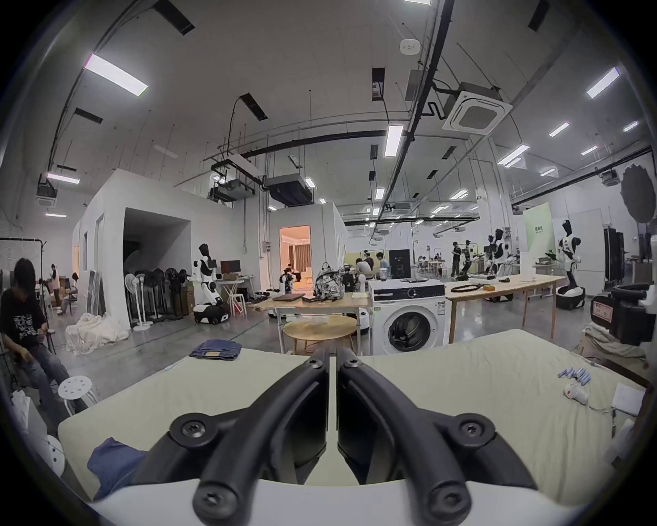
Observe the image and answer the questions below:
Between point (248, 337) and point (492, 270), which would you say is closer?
point (248, 337)

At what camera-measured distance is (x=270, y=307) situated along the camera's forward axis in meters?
1.536

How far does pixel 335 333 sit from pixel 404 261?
22.667 ft

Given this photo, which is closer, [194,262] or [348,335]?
[348,335]

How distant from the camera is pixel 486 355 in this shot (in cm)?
66.8

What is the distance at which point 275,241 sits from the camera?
6.679 m

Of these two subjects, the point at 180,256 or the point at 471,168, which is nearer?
the point at 180,256

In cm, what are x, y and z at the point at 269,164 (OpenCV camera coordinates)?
(-207.1, -345.4, 606.2)

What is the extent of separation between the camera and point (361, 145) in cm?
618.4

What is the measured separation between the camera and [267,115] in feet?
14.056

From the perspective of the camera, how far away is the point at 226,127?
4.363m

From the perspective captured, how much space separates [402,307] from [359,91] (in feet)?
16.922

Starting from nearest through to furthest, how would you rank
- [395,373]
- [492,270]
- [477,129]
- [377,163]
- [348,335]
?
[395,373]
[348,335]
[477,129]
[492,270]
[377,163]

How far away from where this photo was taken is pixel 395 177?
5714 mm

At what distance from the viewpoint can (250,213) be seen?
19.819ft

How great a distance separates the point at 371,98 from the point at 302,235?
16.385 ft

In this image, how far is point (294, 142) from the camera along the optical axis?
3.655m

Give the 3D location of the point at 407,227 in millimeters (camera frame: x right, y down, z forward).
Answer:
(3471, -1567, 8063)

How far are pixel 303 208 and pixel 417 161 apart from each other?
537.2cm

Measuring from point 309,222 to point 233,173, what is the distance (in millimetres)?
3018

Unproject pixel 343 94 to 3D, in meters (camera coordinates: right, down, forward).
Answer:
(0.376, -4.267, 3.706)

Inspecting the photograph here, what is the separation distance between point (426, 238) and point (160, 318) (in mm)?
9359

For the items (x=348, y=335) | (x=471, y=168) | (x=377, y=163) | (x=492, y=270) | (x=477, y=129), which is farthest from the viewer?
(x=377, y=163)
